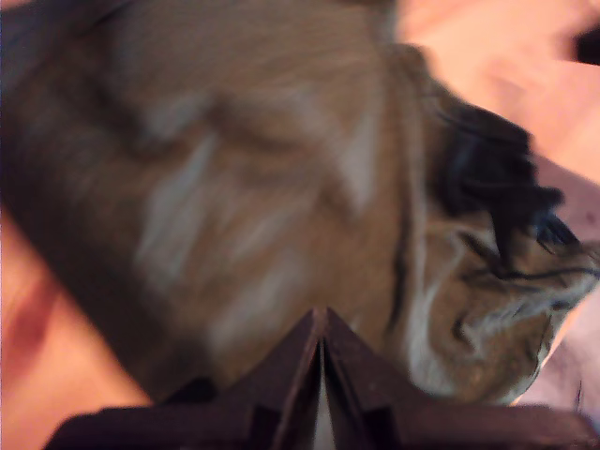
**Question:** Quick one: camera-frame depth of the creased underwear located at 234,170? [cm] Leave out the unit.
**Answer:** 24.9

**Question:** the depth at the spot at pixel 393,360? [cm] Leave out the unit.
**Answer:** 24.0

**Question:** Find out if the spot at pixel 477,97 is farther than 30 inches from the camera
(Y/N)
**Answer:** N.

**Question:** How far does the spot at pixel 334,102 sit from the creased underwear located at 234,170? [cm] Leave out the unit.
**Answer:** 9.0

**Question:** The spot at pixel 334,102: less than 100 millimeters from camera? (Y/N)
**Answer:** N.

